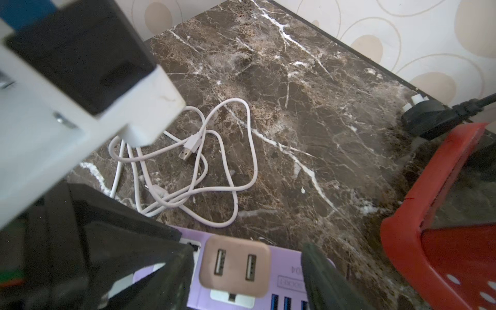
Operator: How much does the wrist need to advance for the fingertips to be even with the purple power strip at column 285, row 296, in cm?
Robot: 1.0 centimetres.
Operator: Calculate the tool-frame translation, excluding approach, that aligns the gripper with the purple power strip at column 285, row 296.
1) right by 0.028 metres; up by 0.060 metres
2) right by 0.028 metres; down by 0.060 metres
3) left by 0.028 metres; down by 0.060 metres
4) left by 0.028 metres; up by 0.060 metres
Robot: 2
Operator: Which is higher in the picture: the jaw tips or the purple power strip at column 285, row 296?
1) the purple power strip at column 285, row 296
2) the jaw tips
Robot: 2
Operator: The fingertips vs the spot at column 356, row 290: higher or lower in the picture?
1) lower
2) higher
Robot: 2
